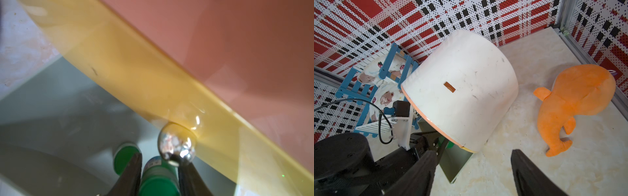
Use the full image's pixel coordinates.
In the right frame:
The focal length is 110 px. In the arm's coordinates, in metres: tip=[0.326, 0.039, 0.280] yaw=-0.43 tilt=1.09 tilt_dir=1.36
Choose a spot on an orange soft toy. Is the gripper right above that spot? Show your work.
Orange soft toy: pixel (575, 104)
Where the gripper would land: (508, 169)
Gap right in the image: about 0.175 m
Gap up in the image: about 0.114 m
Image right, in the arm's axes = (cos(yaw), sin(yaw)) = (cos(-0.43), sin(-0.43)) = (0.909, -0.417)
Image up, in the arm's axes = (-sin(yaw), cos(yaw)) = (0.417, 0.909)
Move = gap right * image right + gap up * image up = 0.175 * (0.909, -0.417) + 0.114 * (0.417, 0.909) = (0.207, 0.031) m
Goal = tip + move = (0.326, 0.039) + (0.207, 0.031) = (0.533, 0.070) m
Length of the move = sqrt(0.207^2 + 0.031^2) = 0.209 m
Lined up (within 0.02 m)? 0.209 >= 0.02, so no
